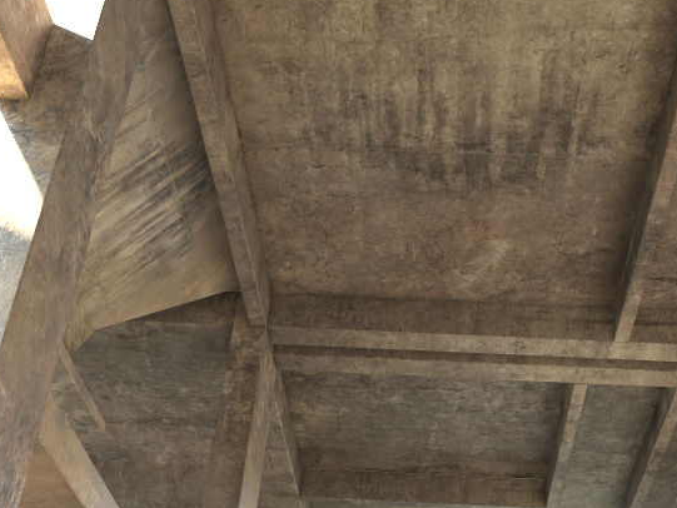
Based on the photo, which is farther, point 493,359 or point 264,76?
point 493,359

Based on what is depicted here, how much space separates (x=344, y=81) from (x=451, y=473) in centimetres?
933

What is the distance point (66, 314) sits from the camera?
670 cm

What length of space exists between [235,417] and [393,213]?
10.5 feet

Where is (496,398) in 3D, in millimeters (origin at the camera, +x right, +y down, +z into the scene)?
(2402, 2202, 16541)

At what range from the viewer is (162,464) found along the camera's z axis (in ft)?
59.6

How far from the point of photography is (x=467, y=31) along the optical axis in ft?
35.5

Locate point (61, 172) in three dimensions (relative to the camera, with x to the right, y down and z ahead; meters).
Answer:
(-1.59, -0.46, 6.58)

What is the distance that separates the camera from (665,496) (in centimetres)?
1879

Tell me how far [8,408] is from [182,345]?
9.25 meters

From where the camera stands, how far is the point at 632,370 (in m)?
14.5

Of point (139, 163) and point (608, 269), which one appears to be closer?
point (139, 163)

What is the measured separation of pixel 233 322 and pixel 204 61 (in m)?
4.66

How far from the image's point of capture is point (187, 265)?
13.6 metres

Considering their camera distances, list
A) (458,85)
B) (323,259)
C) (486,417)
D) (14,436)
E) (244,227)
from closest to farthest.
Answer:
(14,436), (458,85), (244,227), (323,259), (486,417)

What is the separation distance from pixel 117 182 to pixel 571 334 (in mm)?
6054

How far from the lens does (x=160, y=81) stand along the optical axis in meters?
11.5

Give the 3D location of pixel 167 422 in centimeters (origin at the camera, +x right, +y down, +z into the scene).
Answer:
(-262, 259, 1698)

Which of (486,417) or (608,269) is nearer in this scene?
(608,269)

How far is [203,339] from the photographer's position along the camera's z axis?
14901 millimetres

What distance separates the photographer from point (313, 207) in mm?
13259

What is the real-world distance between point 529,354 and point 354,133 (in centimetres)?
421

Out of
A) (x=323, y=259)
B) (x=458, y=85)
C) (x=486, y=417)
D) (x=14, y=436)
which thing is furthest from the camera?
(x=486, y=417)
